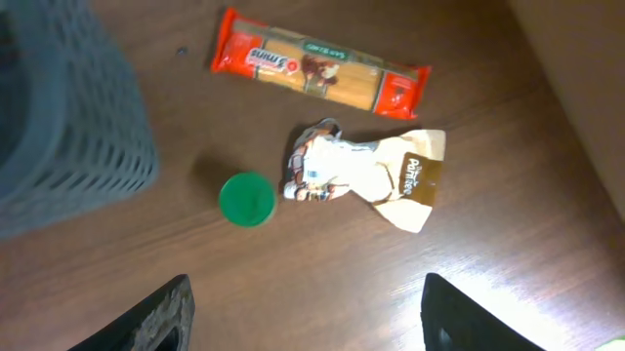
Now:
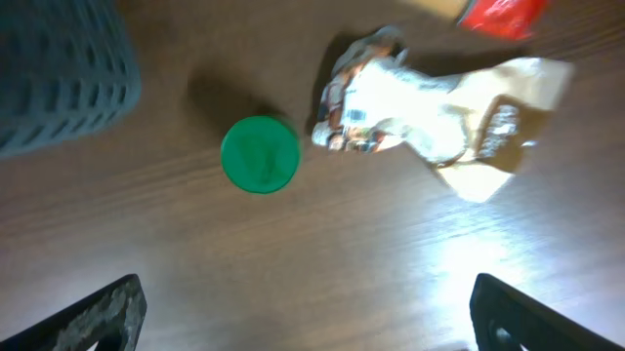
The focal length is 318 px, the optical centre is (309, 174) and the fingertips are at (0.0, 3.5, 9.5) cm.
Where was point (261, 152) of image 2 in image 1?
[248, 196]
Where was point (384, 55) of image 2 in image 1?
[326, 133]
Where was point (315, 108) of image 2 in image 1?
[284, 174]
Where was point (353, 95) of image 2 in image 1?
[308, 160]
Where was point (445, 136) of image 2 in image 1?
[377, 182]
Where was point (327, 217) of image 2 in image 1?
[301, 256]
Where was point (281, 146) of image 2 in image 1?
[261, 193]
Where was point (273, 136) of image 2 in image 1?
[256, 184]
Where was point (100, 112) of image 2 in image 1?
[136, 178]
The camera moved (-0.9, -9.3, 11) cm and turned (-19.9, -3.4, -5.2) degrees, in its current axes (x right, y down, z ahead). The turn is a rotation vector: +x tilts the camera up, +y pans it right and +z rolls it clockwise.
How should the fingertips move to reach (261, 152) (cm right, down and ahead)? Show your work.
Same point in image 1: (248, 196)
Lens distortion: small
With the camera's turn undone = (248, 196) rotated by (19.9, 3.4, 5.2) degrees = (269, 79)
Disparity in y = 79 - 152 = -73 px
Pixels from centre = 79 - 174 = -95 px
Depth = (focal length × move down - pixels from centre × move ahead) / disparity = (318 × (-9.3) - (-95) × 11) / (-73) = (-2957.4 - (-1045)) / (-73) = -1912.4 / (-73) = 26.2 cm
Right of the camera = (x - centre x) × depth / focal length = (261 - 309) × 26.2 / 318 = -4.0 cm
Down from the camera = (y - centre y) × depth / focal length = (152 - 174) × 26.2 / 318 = -1.8 cm
Offset = (right, down, depth) - fingertips = (-4.0, -1.8, 26.2) - (0.0, 3.5, 9.5) = (-4.0, -5.3, 16.7) cm
Between the fingers? no
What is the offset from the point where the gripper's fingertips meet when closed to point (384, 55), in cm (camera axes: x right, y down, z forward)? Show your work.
Same point in image 1: (326, 133)
Lens distortion: small
With the camera's turn undone = (326, 133) rotated by (19.9, 3.4, 5.2) degrees = (358, 13)
Disparity in y = 13 - 55 = -42 px
Pixels from centre = 13 - 174 = -161 px
Depth = (focal length × move down - pixels from centre × move ahead) / disparity = (318 × (-9.3) - (-161) × 11) / (-42) = (-2957.4 - (-1771)) / (-42) = -1186.4 / (-42) = 28.2 cm
Right of the camera = (x - centre x) × depth / focal length = (384 - 309) × 28.2 / 318 = 6.7 cm
Down from the camera = (y - centre y) × depth / focal length = (55 - 174) × 28.2 / 318 = -10.6 cm
Offset = (right, down, depth) - fingertips = (6.7, -10.6, 28.2) - (0.0, 3.5, 9.5) = (6.7, -14.1, 18.7) cm
Between the fingers? no
